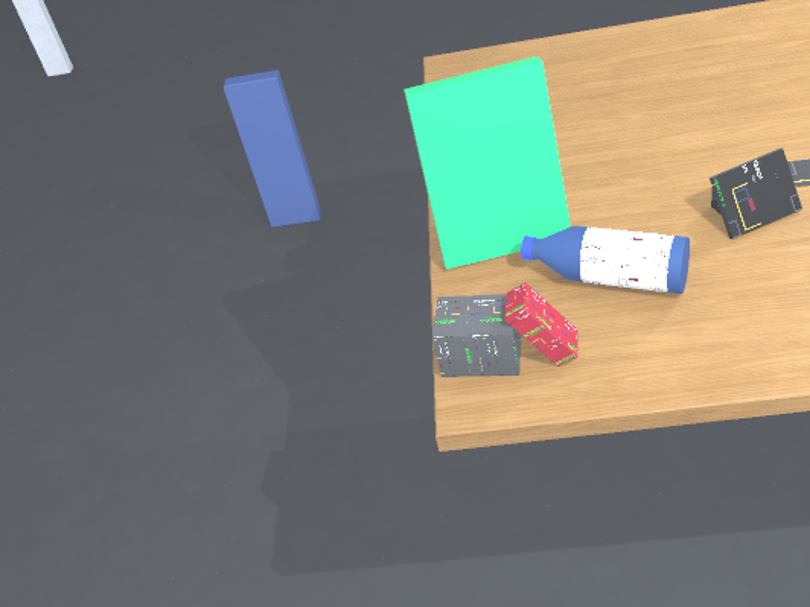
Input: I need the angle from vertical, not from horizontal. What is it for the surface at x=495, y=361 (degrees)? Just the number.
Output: 0
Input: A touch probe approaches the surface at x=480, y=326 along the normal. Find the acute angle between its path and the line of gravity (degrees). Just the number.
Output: 0
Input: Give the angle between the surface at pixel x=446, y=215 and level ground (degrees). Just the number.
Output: 75
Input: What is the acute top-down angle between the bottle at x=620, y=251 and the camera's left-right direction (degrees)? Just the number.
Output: 21
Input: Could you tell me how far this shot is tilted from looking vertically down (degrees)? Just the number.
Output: 47
